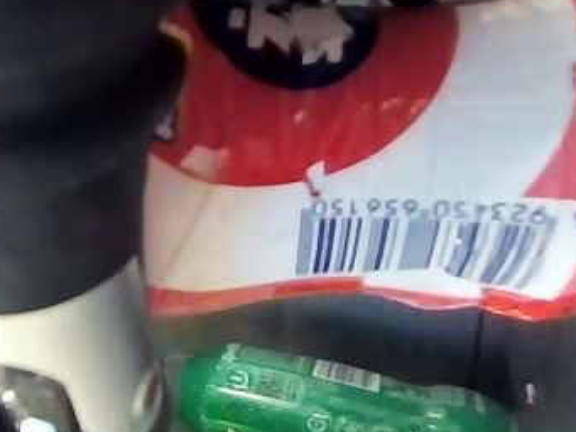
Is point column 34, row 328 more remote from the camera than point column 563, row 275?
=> No.
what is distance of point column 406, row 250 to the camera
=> 91 mm.
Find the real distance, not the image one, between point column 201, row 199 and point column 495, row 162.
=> 48 mm.
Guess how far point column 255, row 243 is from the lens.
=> 88 mm.
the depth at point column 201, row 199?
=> 86 mm.
